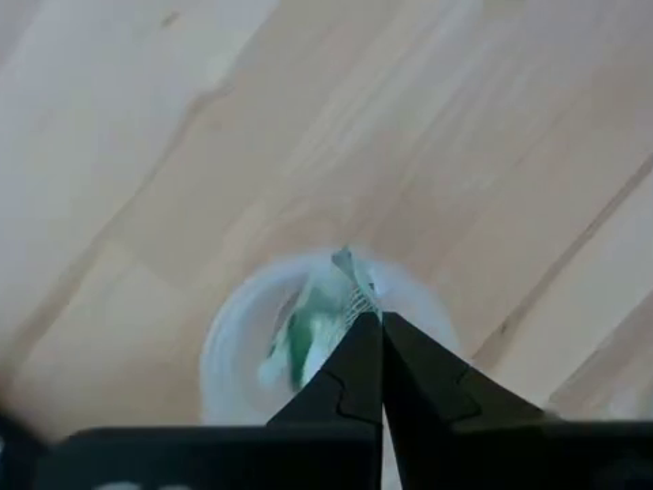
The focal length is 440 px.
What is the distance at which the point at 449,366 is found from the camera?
7.5 cm

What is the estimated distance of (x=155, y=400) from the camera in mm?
238

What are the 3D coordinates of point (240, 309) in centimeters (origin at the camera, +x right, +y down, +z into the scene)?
(-4.5, 3.4, 22.8)

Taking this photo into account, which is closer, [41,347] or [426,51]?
[426,51]

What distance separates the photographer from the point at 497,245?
217 millimetres

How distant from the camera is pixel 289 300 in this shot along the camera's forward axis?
0.225 meters

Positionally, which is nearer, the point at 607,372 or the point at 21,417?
the point at 607,372

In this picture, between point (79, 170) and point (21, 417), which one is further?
point (21, 417)

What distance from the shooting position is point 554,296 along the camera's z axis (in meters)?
0.219

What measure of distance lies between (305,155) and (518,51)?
11.2 centimetres

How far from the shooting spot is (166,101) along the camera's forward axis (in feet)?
0.711

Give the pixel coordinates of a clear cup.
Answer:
(236, 339)

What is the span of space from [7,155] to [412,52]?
20.8 centimetres

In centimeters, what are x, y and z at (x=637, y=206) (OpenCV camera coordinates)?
(15.2, -1.9, 21.1)

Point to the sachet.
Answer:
(351,296)

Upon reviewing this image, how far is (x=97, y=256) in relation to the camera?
229 millimetres

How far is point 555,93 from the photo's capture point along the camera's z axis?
0.678ft

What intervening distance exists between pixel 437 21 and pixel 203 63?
113mm

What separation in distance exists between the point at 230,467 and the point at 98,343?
0.233 m
